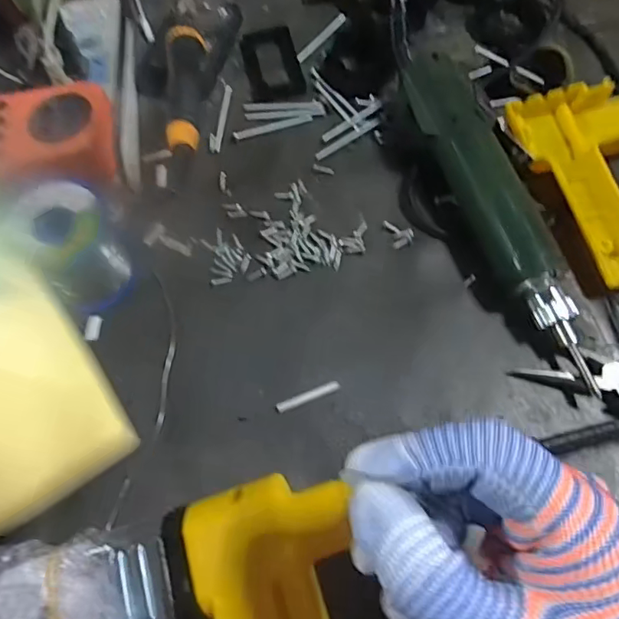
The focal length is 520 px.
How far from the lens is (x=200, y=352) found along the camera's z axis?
338 millimetres

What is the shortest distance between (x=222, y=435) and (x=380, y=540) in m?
0.180

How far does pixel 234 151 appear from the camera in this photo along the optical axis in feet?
1.326

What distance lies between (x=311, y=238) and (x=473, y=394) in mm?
150

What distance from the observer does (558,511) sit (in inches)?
5.64

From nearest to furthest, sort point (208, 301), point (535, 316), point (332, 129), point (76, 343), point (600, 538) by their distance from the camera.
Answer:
1. point (600, 538)
2. point (76, 343)
3. point (535, 316)
4. point (208, 301)
5. point (332, 129)

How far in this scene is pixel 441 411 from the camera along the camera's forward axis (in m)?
0.312

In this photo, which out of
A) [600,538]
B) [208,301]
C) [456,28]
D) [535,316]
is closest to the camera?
[600,538]

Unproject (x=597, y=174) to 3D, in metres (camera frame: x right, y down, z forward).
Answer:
(0.198, -0.093, 0.355)

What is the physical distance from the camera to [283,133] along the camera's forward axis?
1.335ft

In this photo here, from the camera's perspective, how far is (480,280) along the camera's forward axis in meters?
0.346

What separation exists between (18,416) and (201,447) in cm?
12.2

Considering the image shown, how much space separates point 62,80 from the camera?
35.8cm

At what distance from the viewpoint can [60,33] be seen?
378 millimetres

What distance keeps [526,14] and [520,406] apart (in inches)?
13.83

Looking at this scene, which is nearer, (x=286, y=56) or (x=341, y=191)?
(x=341, y=191)

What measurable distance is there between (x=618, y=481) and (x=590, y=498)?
0.605ft

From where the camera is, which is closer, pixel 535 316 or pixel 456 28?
pixel 535 316

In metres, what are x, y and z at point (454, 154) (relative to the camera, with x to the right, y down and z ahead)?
(0.097, -0.104, 0.347)

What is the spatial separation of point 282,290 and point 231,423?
0.094 m

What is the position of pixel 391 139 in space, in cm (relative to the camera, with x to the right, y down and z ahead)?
(6.3, -12.9, 39.3)

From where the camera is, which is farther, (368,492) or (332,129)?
(332,129)

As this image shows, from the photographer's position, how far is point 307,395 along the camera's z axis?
322 mm
